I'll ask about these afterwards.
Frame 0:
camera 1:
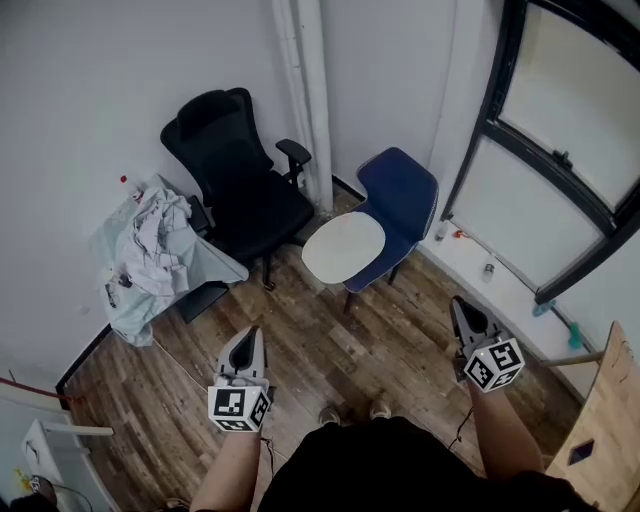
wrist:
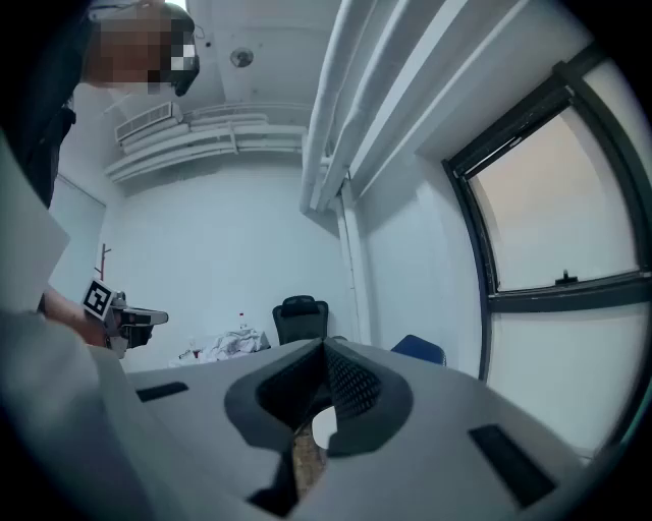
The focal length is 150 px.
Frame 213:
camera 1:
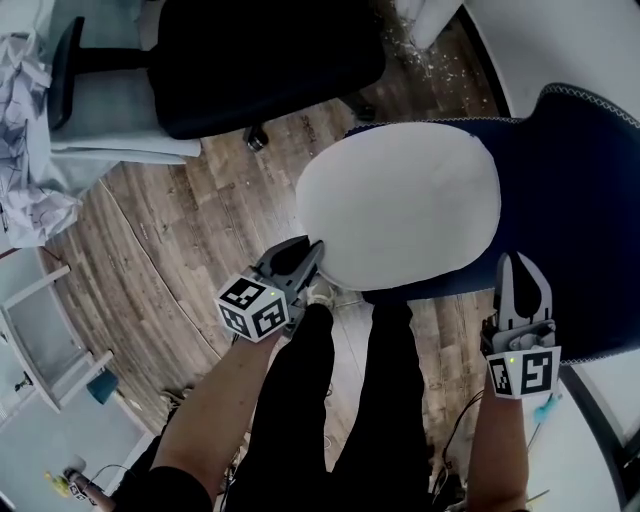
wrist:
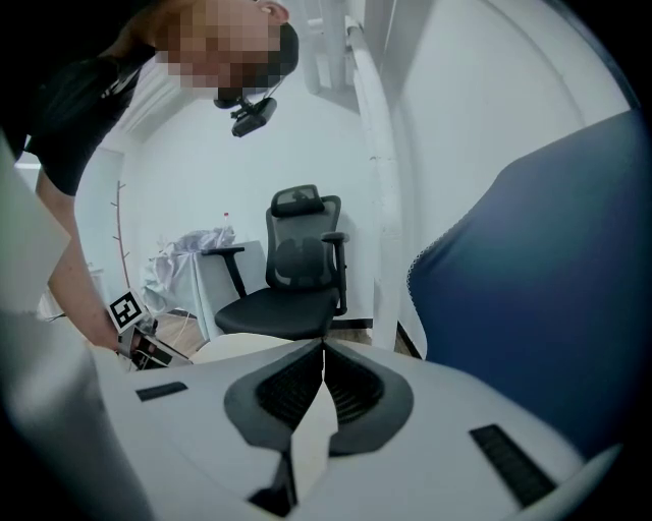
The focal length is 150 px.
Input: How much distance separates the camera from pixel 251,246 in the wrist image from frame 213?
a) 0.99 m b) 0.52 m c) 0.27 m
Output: a
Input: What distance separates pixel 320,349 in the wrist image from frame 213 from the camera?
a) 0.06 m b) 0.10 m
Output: b
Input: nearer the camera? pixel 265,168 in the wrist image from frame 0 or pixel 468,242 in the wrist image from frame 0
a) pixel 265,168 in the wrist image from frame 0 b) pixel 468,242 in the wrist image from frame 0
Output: b
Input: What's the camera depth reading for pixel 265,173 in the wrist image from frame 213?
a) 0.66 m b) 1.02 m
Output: b
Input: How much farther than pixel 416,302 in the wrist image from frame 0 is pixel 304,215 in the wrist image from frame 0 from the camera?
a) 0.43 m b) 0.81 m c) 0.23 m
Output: b
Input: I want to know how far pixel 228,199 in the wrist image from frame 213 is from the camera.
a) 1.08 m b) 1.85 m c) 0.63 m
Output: a
